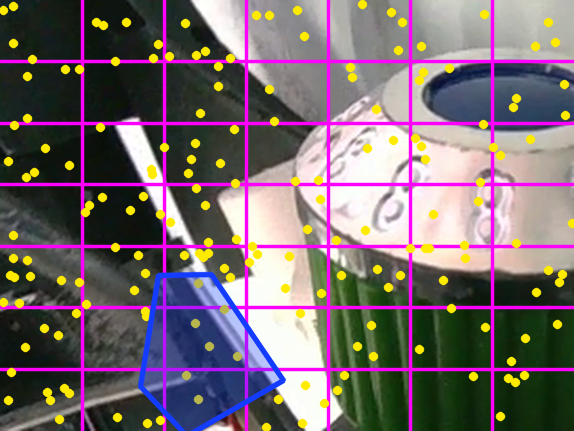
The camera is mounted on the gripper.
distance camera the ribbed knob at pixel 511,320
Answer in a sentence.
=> The ribbed knob at pixel 511,320 lies at roughly 66 mm from the camera.
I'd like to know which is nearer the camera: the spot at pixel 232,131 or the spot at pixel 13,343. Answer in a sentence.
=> Of the spot at pixel 232,131 and the spot at pixel 13,343, the camera is closer to the spot at pixel 13,343.
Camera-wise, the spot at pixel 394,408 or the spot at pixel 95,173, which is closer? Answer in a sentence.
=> When the spot at pixel 394,408 and the spot at pixel 95,173 are compared by distance to the camera, the closer is the spot at pixel 394,408.
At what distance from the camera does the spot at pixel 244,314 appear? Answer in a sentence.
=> The range from the camera to the spot at pixel 244,314 is 456 mm.
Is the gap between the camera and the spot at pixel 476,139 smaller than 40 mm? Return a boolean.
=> False
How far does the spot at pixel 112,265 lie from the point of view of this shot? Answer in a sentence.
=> In this image, the depth of the spot at pixel 112,265 is roughly 172 mm.
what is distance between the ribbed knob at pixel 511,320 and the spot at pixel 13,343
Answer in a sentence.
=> Taking depth into account, the ribbed knob at pixel 511,320 and the spot at pixel 13,343 are 146 mm apart.
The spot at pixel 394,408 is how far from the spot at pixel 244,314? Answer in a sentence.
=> distance from the spot at pixel 244,314 to the spot at pixel 394,408 is roughly 381 mm
